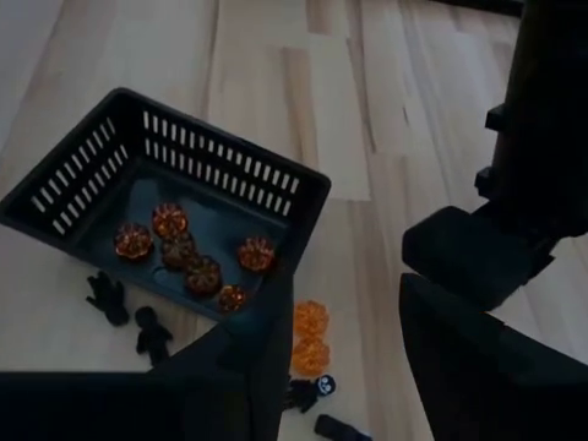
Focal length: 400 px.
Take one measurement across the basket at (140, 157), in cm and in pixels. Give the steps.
Physical span ≈ 15.2 cm
Edges: (52, 152), (299, 260)
Span in pixels = √((299 − 52)² + (260 − 152)²) = 270 px
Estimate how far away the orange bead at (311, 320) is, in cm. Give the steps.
Physical span ≈ 2.3 cm
Edges: (311, 300), (311, 336)
Span in pixels = 336 − 300 = 36 px
Depth = focal length × physical span / span in pixels = 400 × 2.3 / 36 = 25.6 cm
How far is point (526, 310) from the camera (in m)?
0.304
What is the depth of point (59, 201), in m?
0.234
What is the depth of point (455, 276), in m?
0.215
